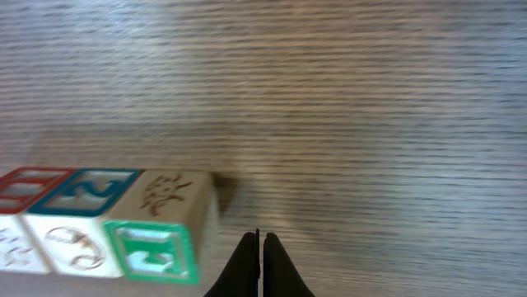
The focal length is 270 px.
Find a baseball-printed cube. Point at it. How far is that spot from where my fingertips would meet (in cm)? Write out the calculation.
Where the fingertips would meet: pixel (260, 246), depth ≈ 9.5 cm
Baseball-printed cube: pixel (62, 217), depth ≈ 8.1 cm
Forward = object depth - fingertip depth = 8.1 - 9.5 = -1.4 cm
Right of the fingertips ≈ -6.0 cm
Down from the fingertips ≈ -1.4 cm
Distance = sqrt(forward^2 + right^2 + down^2) = sqrt((-1.4)^2 + (-6.0)^2 + (-1.4)^2) = 6.3 cm
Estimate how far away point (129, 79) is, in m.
0.094
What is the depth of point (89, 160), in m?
0.112
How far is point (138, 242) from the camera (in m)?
0.082
